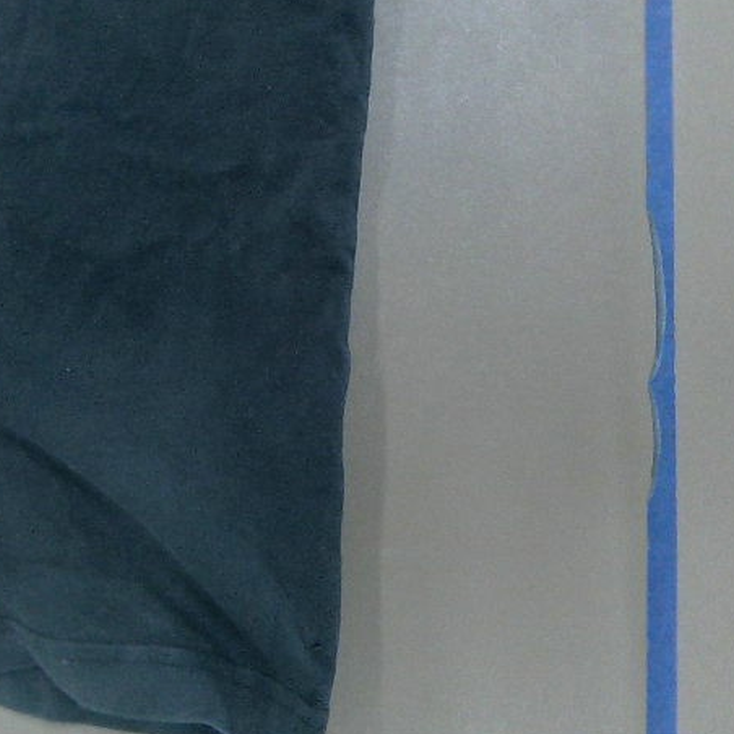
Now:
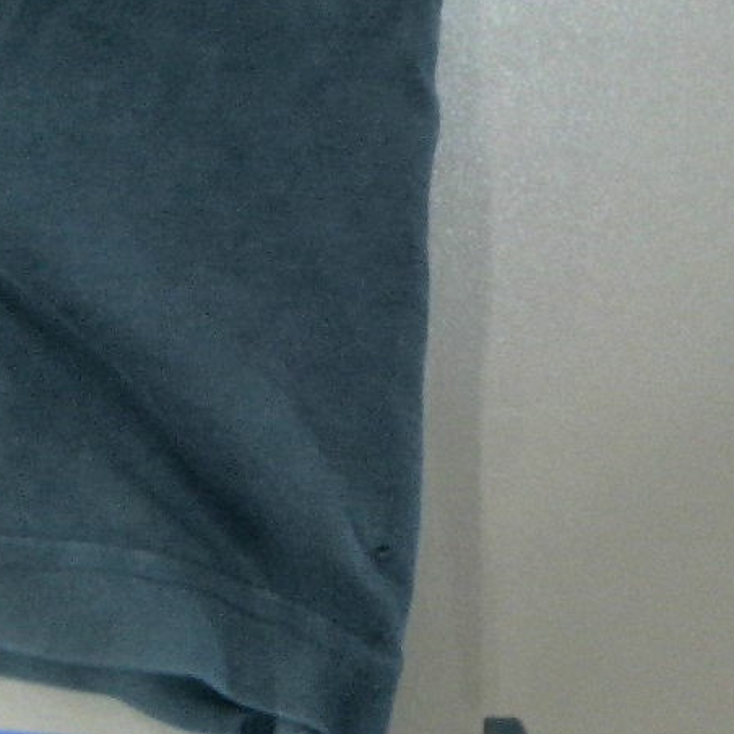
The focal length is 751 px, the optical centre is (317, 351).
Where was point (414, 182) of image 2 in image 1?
[334, 411]
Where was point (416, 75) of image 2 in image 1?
[335, 340]
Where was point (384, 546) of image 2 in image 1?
[317, 643]
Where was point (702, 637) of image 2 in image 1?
[516, 693]
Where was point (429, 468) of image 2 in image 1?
[347, 590]
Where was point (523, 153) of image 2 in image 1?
[405, 385]
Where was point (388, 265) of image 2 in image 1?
[319, 465]
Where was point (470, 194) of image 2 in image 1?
[371, 412]
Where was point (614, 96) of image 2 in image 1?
[462, 347]
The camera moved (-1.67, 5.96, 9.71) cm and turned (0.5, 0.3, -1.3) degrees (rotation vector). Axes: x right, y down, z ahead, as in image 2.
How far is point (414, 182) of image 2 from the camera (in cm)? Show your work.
Match in image 1: (334, 411)
Lens distortion: small
With the camera's turn undone = (334, 411) rotated by (-0.5, -0.3, 1.3) degrees = (329, 418)
Parallax in y = 418 − 182 = 236 px
Pixels from centre = 418 − 351 = 67 px
Depth = (focal length × move down − pixels from centre × move ahead) / parallax = (751 × 5.96 − 67 × 9.71) / 236 = (4475.96 − 650.57) / 236 = 3825.39 / 236 = 16.2 cm
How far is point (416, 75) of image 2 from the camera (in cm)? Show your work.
Match in image 1: (335, 340)
Lens distortion: small
With the camera's turn undone = (335, 340) rotated by (-0.5, -0.3, 1.3) degrees = (331, 347)
Parallax in y = 347 − 75 = 272 px
Pixels from centre = 347 − 351 = -4 px
Depth = (focal length × move down − pixels from centre × move ahead) / parallax = (751 × 5.96 − (-4) × 9.71) / 272 = (4475.96 − (-38.84)) / 272 = 4514.8 / 272 = 16.6 cm
